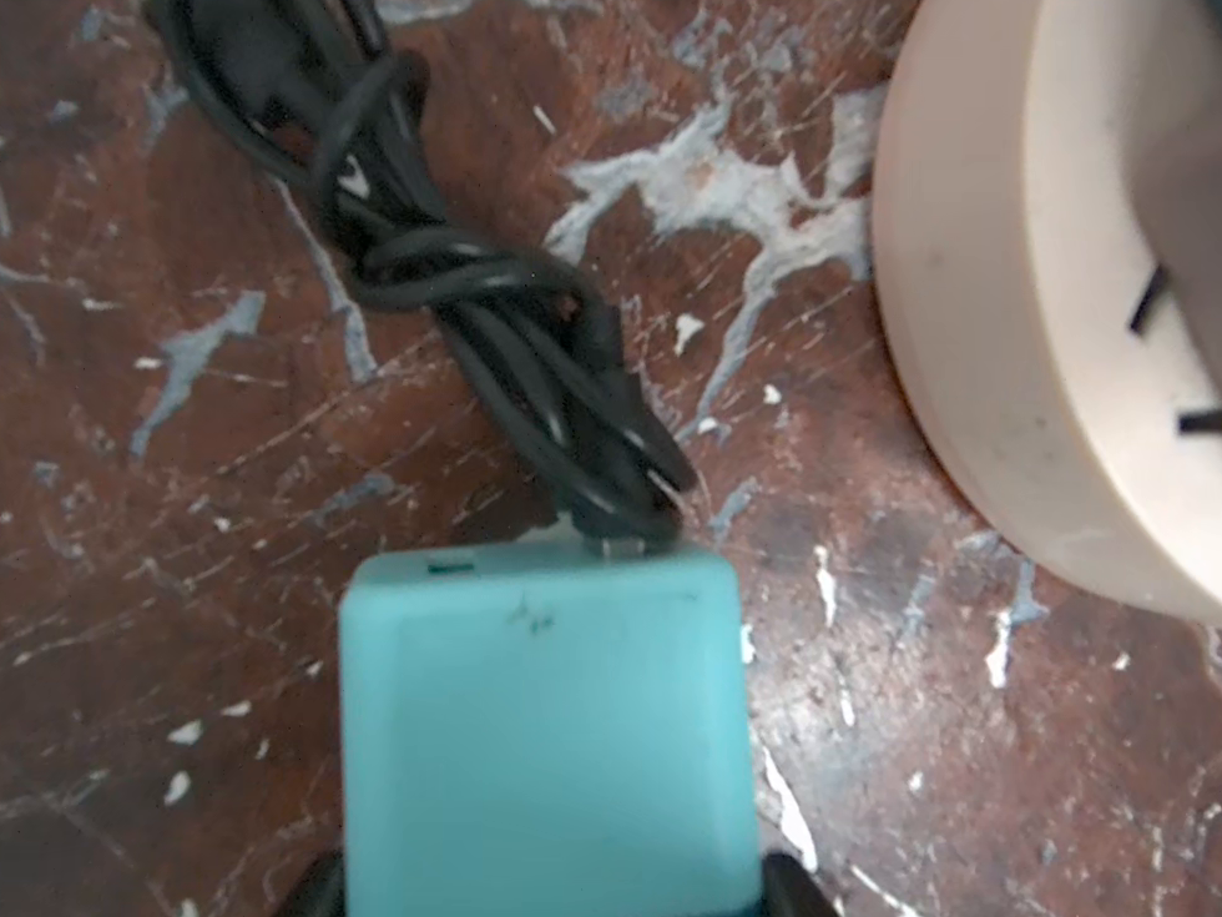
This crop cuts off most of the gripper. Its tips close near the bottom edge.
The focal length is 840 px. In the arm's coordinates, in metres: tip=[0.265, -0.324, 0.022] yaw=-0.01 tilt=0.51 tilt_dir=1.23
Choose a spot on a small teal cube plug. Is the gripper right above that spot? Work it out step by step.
Small teal cube plug: at (536, 747)
Going straight down, the gripper lands at: (555, 902)
Error right in the image ≈ -0.005 m
Error up in the image ≈ 0.022 m
Image right, in the arm's axes = (cos(yaw), sin(yaw)) = (cos(-0.01), sin(-0.01)) = (1.000, -0.010)
Image up, in the arm's axes = (-sin(yaw), cos(yaw)) = (0.010, 1.000)
Move = error right × image right + error up × image up = -0.005 × (1.000, -0.010) + 0.022 × (0.010, 1.000) = (-0.005, 0.022) m
Goal = tip + move = (0.265, -0.324) + (-0.005, 0.022) = (0.260, -0.302) m
Length of the move = √((-0.005)² + 0.022²) = 0.023 m
Lined up (within 0.02 m)? 0.023 ≥ 0.02, so no
